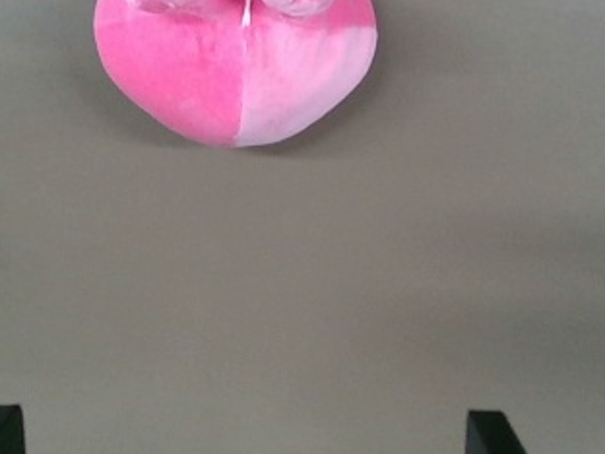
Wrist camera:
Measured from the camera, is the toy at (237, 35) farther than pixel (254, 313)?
No
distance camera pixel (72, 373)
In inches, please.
Along the camera's viewing axis, pixel (72, 373) is 25.3 in out.
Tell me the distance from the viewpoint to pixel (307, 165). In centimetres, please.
Measured from the camera, pixel (307, 165) is 59.4 cm away.
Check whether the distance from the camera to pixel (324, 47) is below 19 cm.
No
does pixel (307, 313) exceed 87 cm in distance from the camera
No
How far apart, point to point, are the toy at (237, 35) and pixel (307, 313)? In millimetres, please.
As the crow flies, the toy at (237, 35) to pixel (307, 313) is 275 mm.
